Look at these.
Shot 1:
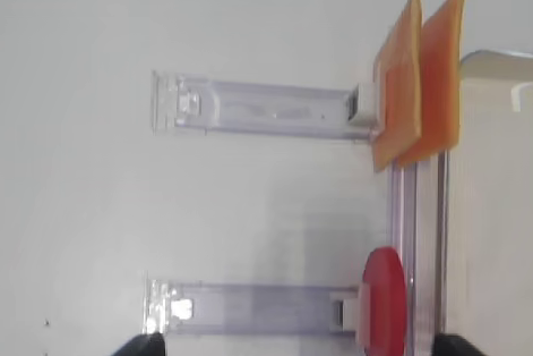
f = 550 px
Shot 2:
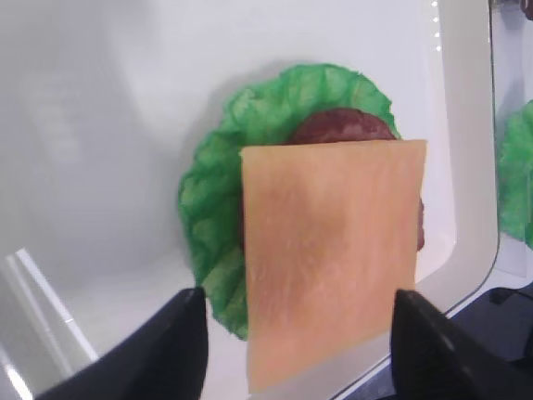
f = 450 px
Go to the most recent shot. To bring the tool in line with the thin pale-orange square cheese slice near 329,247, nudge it right.
